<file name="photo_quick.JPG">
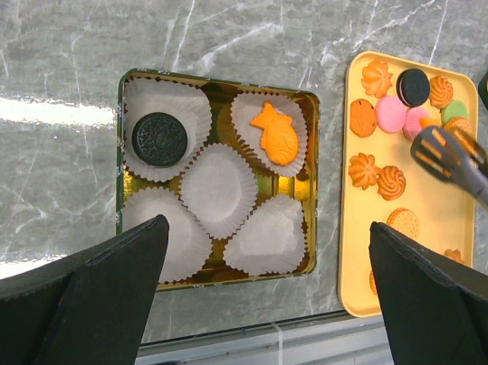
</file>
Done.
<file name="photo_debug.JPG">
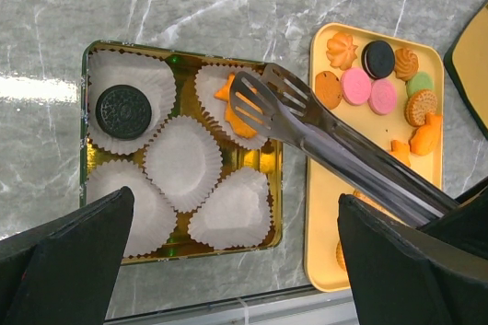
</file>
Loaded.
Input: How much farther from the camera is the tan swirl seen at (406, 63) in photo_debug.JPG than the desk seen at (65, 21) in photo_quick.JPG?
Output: 17.9 cm
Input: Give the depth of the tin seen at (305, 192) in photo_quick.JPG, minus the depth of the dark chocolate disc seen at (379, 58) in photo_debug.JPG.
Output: -8.7 cm
